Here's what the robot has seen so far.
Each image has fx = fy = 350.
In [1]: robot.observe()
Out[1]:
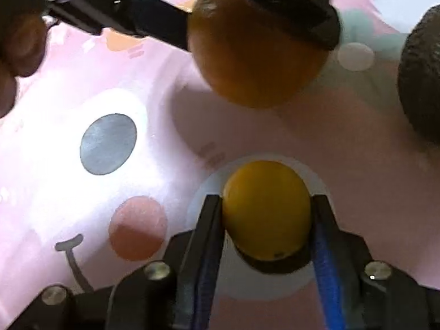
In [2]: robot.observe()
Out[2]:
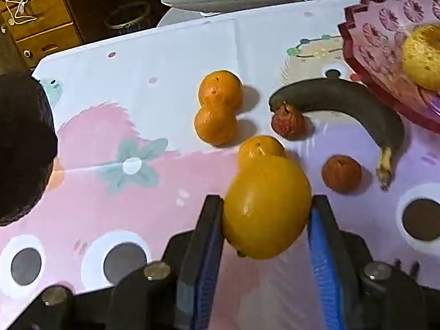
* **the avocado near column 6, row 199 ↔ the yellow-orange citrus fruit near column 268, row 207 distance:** 4.1 inches
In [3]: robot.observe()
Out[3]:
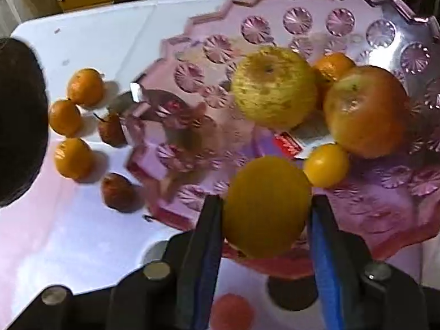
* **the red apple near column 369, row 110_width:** 2.6 inches
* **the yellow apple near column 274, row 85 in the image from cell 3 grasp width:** 2.8 inches
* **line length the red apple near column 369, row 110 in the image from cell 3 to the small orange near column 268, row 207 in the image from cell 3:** 5.9 inches
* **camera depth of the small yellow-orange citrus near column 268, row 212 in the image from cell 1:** 4.1 inches
